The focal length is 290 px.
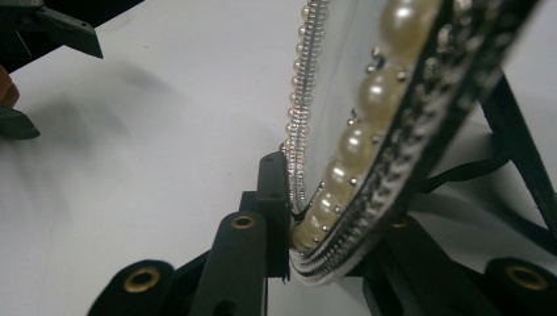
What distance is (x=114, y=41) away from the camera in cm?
34.8

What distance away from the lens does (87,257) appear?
16.1cm

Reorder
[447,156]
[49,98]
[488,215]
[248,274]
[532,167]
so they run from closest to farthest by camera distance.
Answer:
1. [248,274]
2. [532,167]
3. [488,215]
4. [447,156]
5. [49,98]

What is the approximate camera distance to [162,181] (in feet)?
0.606

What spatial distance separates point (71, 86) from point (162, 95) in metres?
0.132

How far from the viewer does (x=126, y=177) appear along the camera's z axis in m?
0.195

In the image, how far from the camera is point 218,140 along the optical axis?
19.6 centimetres

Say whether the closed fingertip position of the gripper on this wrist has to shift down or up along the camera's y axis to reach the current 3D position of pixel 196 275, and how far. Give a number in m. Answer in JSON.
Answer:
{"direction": "down", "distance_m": 0.019}

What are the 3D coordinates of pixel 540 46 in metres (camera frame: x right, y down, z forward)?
(0.163, -0.069, 0.177)

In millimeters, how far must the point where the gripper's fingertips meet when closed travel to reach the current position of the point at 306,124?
21

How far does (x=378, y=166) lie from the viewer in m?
0.050

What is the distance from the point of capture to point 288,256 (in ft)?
0.255

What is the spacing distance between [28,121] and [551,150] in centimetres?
27.9

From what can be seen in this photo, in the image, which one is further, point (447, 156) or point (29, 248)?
point (29, 248)

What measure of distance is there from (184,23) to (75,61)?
0.140 metres

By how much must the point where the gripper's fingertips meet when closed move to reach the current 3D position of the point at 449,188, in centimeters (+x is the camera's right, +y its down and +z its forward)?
(7.3, 0.8, 2.4)

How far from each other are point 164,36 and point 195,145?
19.5 centimetres

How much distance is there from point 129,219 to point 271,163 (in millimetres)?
119

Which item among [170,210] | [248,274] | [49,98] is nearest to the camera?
[248,274]

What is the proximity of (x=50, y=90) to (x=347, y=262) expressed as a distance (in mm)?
369

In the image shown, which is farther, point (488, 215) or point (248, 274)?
point (488, 215)

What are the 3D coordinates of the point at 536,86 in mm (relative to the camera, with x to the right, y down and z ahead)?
(145, -40, 159)

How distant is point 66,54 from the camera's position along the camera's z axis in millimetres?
357

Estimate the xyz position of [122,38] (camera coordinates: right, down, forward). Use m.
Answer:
(-0.190, -0.146, 0.348)

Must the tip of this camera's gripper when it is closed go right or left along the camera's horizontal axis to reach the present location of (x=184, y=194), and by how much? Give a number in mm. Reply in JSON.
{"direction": "left", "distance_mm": 66}

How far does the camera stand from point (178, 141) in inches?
8.10

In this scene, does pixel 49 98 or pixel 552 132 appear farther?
pixel 49 98
